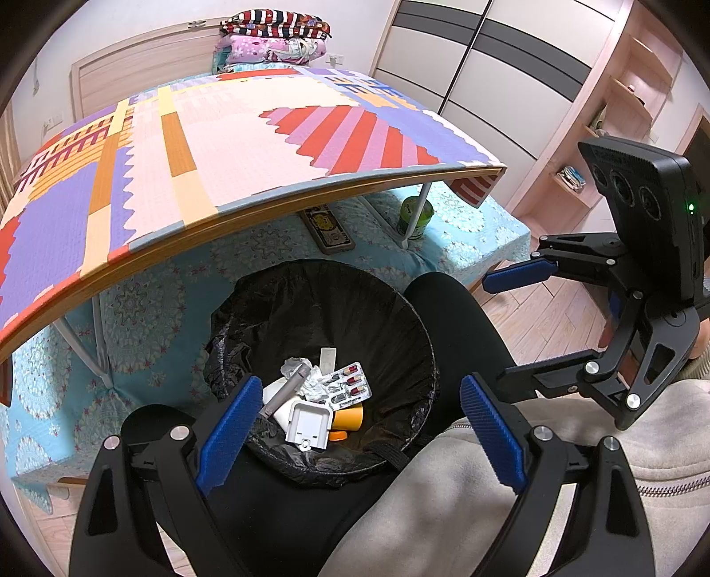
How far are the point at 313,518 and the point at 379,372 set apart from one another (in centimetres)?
20.8

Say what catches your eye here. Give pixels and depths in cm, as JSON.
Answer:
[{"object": "bed", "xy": [275, 248], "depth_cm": 48.3}, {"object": "black-lined bin", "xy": [399, 310], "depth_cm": 32.5}, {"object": "green bottle", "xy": [415, 218], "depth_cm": 53.1}]

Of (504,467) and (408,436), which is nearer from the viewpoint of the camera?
(504,467)

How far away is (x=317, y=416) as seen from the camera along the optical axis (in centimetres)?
34.1

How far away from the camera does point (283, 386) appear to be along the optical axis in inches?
13.75

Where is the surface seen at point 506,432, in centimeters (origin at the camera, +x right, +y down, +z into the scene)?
(4.7, 4.2, 7.3)

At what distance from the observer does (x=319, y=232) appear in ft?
1.77

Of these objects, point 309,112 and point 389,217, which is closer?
point 309,112

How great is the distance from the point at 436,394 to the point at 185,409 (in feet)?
1.17

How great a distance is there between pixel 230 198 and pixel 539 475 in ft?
0.76

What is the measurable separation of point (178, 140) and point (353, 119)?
234 mm

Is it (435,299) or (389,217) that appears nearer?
(435,299)

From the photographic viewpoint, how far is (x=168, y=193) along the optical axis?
0.17 m

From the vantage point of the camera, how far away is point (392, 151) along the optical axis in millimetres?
285

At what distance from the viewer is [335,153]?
0.25 m

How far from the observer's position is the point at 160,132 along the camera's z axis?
0.688 feet

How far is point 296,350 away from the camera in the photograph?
0.38 meters

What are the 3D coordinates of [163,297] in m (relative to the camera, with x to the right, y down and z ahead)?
(-0.339, -0.012, 0.373)
